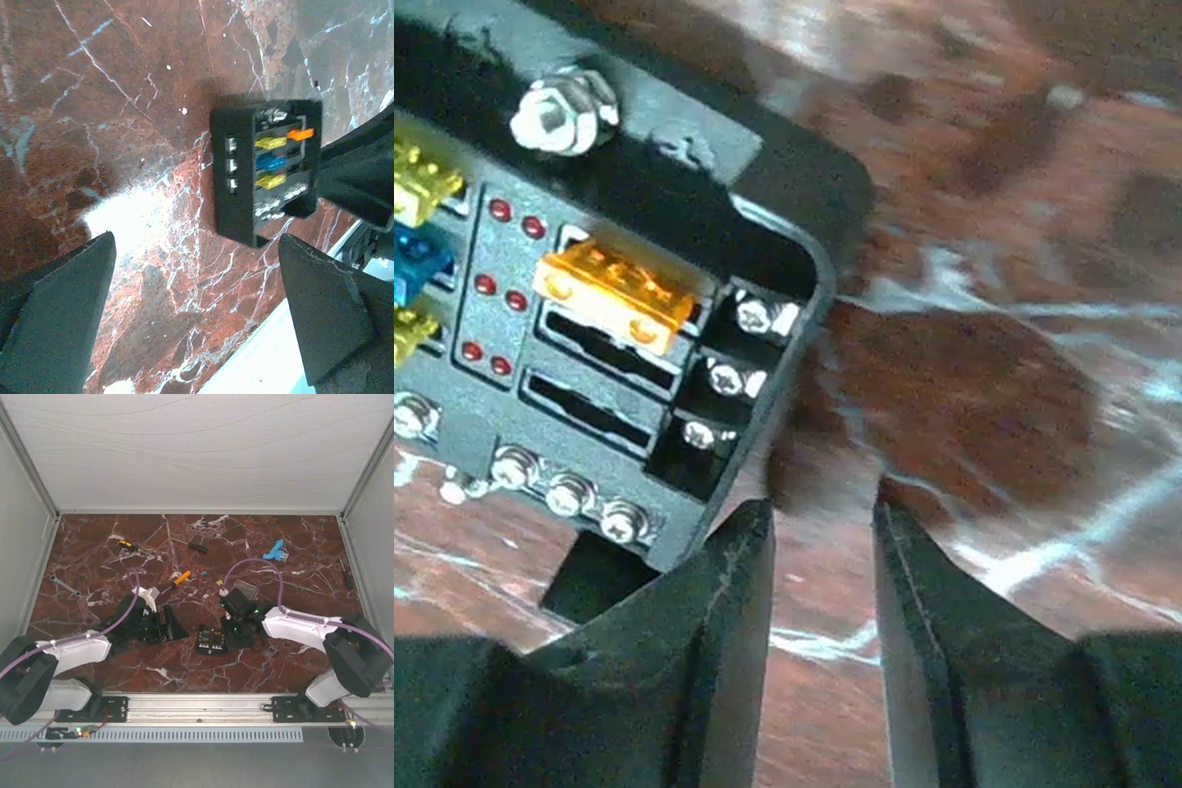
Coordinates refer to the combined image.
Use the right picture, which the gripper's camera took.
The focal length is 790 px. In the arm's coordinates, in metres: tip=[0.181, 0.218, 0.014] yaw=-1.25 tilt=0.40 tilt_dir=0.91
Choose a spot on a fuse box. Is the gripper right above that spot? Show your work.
Fuse box: pixel (522, 255)
Spot straight below the gripper: (803, 503)
Gap right in the image ≈ -0.032 m
Gap up in the image ≈ 0.057 m
Image right, in the arm's axes = (cos(yaw), sin(yaw)) = (cos(-1.25), sin(-1.25)) = (0.315, -0.949)
Image up, in the arm's axes = (-sin(yaw), cos(yaw)) = (0.949, 0.315)
Move = gap right × image right + gap up × image up = -0.032 × (0.315, -0.949) + 0.057 × (0.949, 0.315) = (0.044, 0.048) m
Target = tip + move = (0.181, 0.218) + (0.044, 0.048) = (0.225, 0.266) m
Length of the move = √(0.044² + 0.048²) = 0.065 m
Lined up (within 0.02 m)? 0.065 ≥ 0.02, so no
